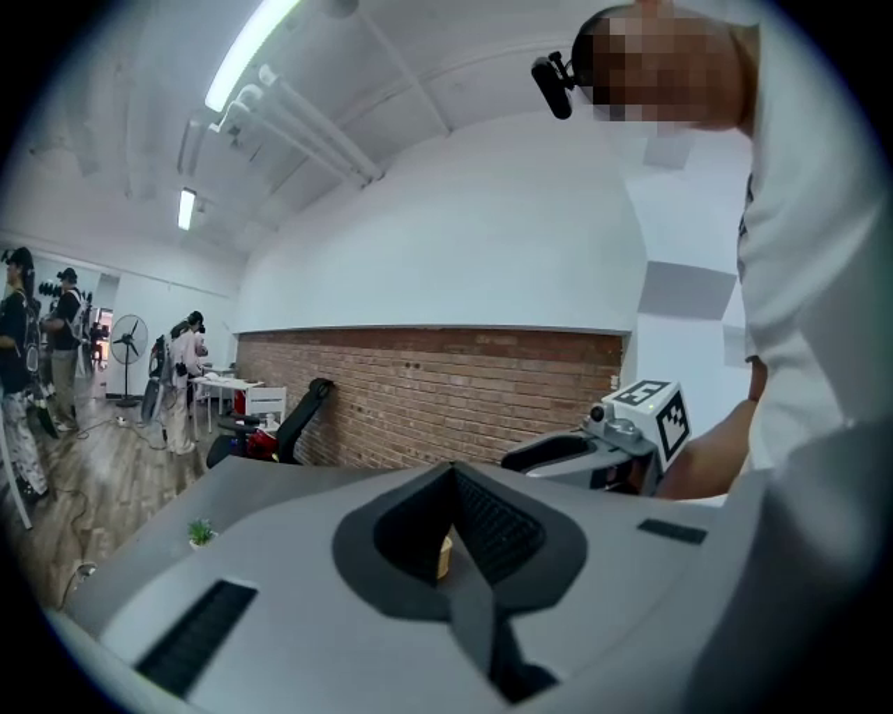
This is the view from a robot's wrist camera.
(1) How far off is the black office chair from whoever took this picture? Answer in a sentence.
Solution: Its depth is about 1252 millimetres.
